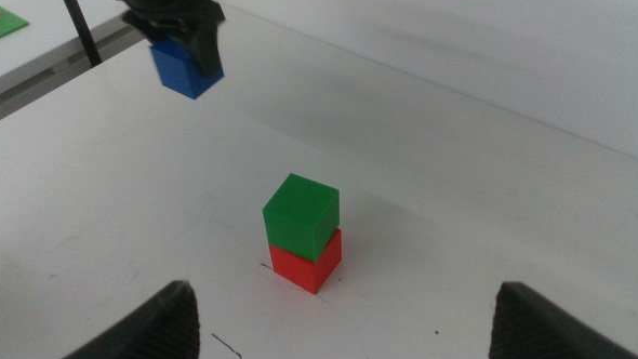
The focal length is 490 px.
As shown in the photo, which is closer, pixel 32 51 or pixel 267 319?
pixel 267 319

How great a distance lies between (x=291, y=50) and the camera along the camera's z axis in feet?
2.488

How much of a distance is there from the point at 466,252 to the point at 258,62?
422 millimetres

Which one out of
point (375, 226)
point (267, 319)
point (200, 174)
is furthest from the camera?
point (200, 174)

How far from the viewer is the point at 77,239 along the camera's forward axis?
53.5 centimetres

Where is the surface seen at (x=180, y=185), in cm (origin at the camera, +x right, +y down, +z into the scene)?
(-16.4, 0.7, 57.8)

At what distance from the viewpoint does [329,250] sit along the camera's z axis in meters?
0.462

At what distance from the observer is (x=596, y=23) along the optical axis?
1.737ft

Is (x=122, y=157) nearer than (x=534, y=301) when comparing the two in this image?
No

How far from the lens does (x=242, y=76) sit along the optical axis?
2.365 feet

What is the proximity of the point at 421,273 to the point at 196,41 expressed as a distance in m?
0.309

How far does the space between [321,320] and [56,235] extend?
0.310 m

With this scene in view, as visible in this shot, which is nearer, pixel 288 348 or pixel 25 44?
pixel 288 348

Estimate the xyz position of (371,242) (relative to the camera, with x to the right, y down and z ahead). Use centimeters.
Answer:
(5.6, 6.7, 51.9)

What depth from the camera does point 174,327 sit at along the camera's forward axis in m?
0.100

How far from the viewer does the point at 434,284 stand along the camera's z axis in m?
0.484

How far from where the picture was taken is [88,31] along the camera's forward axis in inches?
30.25

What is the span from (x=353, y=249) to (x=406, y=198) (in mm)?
93

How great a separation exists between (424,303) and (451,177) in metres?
0.171

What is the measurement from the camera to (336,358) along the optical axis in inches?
17.21

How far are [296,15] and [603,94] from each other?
0.454 metres

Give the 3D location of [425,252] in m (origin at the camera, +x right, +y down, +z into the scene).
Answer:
(0.111, 0.076, 0.509)

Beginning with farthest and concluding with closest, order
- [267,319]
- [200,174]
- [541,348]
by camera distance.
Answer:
[200,174] → [267,319] → [541,348]
